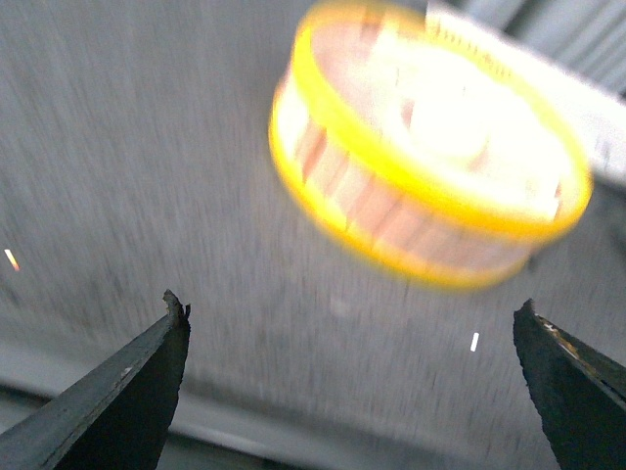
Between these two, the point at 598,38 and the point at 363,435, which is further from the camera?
the point at 598,38

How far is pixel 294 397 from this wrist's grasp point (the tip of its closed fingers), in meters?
0.117

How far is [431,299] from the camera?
26.3 cm

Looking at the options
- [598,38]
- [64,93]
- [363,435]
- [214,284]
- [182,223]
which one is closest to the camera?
[363,435]

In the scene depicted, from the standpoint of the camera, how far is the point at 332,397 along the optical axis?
20.8cm

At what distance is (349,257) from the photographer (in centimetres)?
26.4

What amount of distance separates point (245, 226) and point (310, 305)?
0.230 feet

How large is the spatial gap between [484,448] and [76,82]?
0.379 meters

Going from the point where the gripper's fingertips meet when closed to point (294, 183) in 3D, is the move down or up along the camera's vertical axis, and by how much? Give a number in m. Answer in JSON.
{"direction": "up", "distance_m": 0.064}

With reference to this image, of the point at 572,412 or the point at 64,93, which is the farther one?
the point at 64,93

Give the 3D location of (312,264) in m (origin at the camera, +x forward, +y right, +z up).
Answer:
(0.255, 0.000, -0.016)

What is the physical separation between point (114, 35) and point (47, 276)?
273 millimetres

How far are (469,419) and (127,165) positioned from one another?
0.887 ft

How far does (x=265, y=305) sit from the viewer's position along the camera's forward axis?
229mm

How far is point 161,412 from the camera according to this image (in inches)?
3.36

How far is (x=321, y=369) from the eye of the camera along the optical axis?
0.215 metres

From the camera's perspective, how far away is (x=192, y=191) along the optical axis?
0.269 metres

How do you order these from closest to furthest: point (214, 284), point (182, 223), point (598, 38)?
point (214, 284)
point (182, 223)
point (598, 38)

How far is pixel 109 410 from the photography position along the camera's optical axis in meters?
0.067

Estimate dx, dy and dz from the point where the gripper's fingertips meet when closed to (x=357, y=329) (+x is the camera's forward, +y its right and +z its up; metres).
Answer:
(0.135, 0.018, -0.032)

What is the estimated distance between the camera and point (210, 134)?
317mm

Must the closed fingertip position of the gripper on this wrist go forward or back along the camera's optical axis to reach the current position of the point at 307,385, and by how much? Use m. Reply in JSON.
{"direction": "forward", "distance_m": 0.105}

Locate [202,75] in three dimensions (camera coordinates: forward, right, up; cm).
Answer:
(37.0, -10.5, 15.7)

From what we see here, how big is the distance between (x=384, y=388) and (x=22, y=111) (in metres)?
0.295

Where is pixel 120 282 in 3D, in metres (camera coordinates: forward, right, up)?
(0.206, -0.102, -0.022)

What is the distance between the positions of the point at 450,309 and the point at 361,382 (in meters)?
0.086
